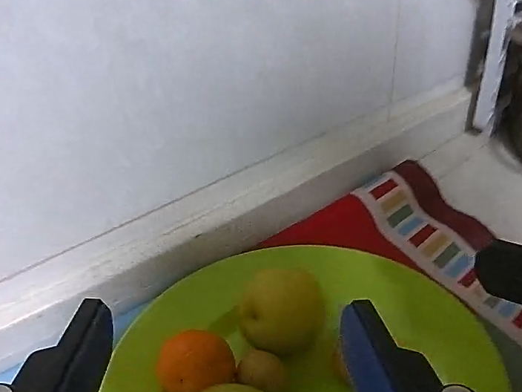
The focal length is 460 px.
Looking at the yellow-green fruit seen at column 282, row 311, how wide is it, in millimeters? approx. 48 mm
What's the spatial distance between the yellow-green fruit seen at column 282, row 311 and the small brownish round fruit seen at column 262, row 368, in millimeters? approx. 32 mm
